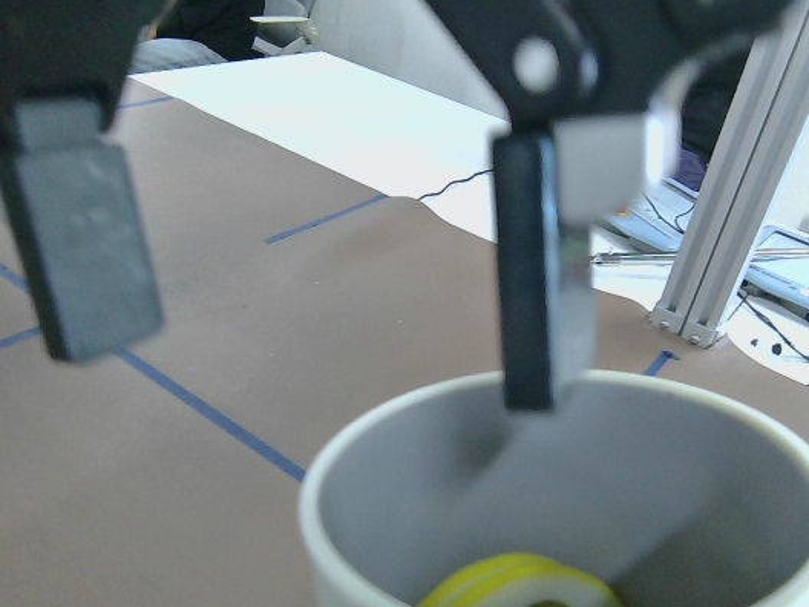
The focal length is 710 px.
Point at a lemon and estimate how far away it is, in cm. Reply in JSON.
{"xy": [526, 595], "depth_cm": 15.5}
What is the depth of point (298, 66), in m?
1.580
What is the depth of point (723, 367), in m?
0.678
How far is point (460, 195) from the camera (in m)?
1.161
